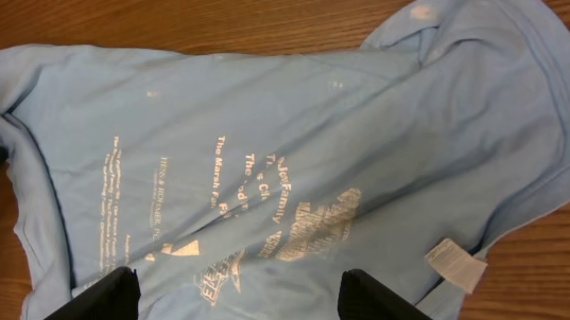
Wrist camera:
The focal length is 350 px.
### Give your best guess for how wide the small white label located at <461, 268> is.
~1.1 inches

